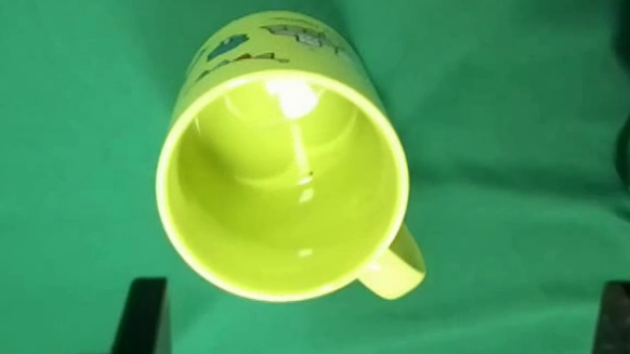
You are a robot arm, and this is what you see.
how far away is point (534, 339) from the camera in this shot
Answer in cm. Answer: About 41.9 centimetres.
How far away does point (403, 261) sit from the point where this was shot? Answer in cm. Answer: About 30.4 centimetres.
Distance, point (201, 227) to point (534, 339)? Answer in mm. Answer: About 208 millimetres.
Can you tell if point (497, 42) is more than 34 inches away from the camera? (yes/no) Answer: No.
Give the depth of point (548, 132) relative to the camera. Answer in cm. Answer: About 37.3 centimetres.
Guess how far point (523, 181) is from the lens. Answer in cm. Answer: About 38.2 centimetres.
